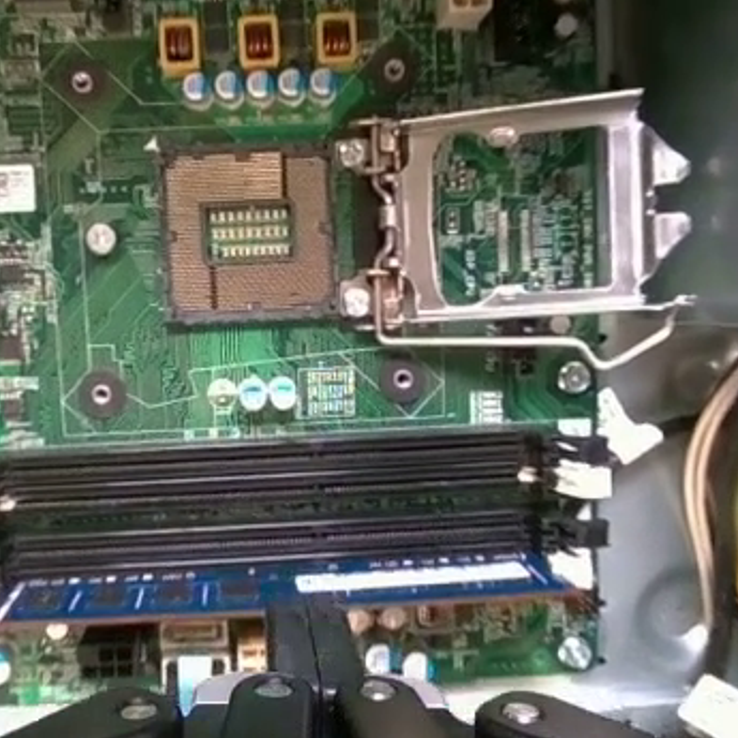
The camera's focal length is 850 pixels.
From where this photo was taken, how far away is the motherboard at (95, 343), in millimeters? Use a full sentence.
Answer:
The z-distance from the camera to the motherboard at (95, 343) is 209 mm.
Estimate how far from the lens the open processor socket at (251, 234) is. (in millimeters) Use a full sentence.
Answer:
Along the camera's viewing axis, the open processor socket at (251, 234) is 206 mm out.
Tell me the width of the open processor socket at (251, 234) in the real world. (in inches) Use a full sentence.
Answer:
To grasp the open processor socket at (251, 234), the gripper must open about 1.6 in.
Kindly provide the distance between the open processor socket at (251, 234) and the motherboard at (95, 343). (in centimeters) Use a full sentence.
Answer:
Going straight from the open processor socket at (251, 234) to the motherboard at (95, 343) covers 4.7 cm.
